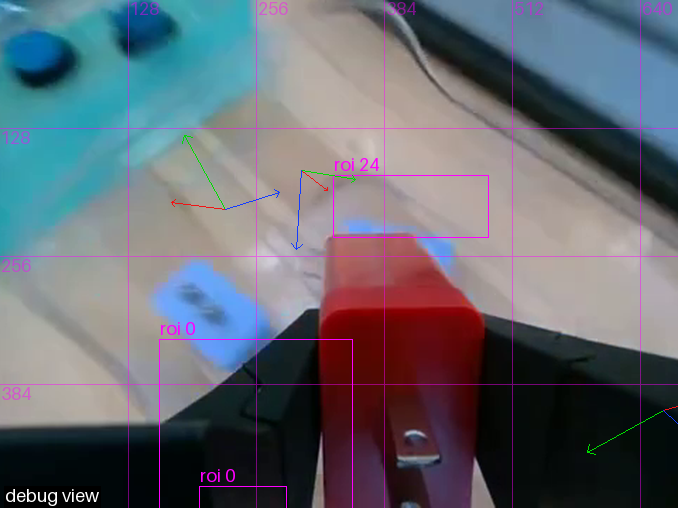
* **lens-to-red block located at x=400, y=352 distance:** 77 mm
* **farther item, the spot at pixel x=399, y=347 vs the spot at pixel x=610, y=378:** the spot at pixel x=399, y=347
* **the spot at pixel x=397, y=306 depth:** 76 mm
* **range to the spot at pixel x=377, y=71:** 312 mm
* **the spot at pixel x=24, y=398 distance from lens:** 238 mm
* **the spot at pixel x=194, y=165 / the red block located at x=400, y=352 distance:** 250 mm
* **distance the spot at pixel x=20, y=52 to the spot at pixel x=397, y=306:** 373 mm
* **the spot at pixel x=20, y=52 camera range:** 324 mm
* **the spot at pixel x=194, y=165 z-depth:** 293 mm
